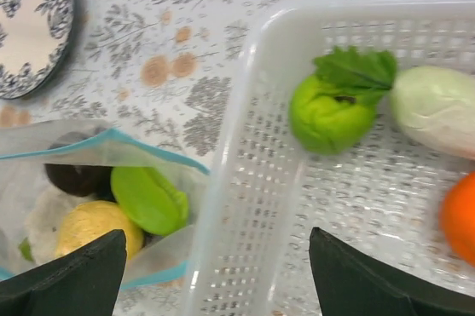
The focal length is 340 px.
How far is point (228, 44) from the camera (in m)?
0.370
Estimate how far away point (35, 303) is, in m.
0.078
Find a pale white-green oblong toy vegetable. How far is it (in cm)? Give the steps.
Position in the image: (446, 110)
Endpoints: (435, 150), (455, 69)
Apparent span = √((455 − 435)² + (150 − 69)²) = 83 px
True span ≈ 5.4 cm
Distance = focal length × true span ÷ apparent span = 340 × 5.4 ÷ 83 = 22.1 cm
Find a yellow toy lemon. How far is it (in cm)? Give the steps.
Position in the image: (90, 230)
Endpoints: (59, 228), (141, 230)
Apparent span = √((141 − 59)² + (230 − 228)²) = 82 px
True span ≈ 6.9 cm
Distance = focal length × true span ÷ apparent span = 340 × 6.9 ÷ 82 = 28.6 cm
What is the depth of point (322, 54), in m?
0.256
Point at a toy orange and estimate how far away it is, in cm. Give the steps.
Position in the image: (467, 217)
Endpoints: (466, 176), (466, 261)
Apparent span = 261 − 176 = 85 px
True span ≈ 6.0 cm
Distance = focal length × true span ÷ apparent span = 340 × 6.0 ÷ 85 = 24.0 cm
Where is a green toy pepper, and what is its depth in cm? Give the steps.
Position in the image: (147, 198)
Endpoints: (129, 219), (165, 178)
Apparent span = √((165 − 129)² + (219 − 178)²) = 55 px
True span ≈ 5.2 cm
Distance = focal length × true span ÷ apparent span = 340 × 5.2 ÷ 55 = 32.1 cm
